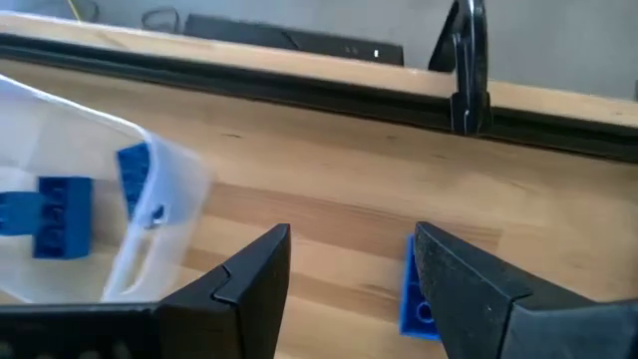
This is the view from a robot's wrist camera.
**After a 9.3 cm push forward along its pointing axis, is the end effector still shy of the blue brick at (21, 203)?**
yep

**how far left-right is the blue brick at (21, 203) relative to the hand
Answer in centimetres. Leave out the unit. Positive means right.**
-23.8

**What is the depth gap between the gripper fingertips and the blue block at (63, 235), along the approach direction only in centimetres? Leave out the unit.**
11.9

**Could you tell me how far to the left or right the blue block at (63, 235) is from the fingers in centimetres? Leave out the unit. Count right as positive.**
-21.2

**Vertical offset of the blue block at (63, 235) w.r.t. gripper axis, gripper frame. Answer in centimetres. Leave out the unit. Positive means up.**
-7.0

